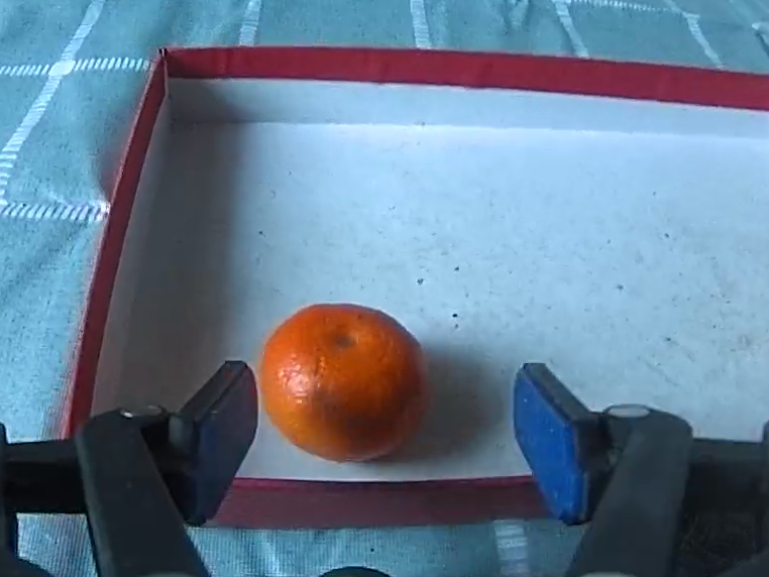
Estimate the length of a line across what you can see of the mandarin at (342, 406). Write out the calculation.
True span ≈ 4.2 cm
Edge pixels: (342, 304), (342, 462)
Apparent span = 462 − 304 = 158 px
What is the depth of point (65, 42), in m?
0.354
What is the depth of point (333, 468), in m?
0.198
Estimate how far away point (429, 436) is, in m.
0.208
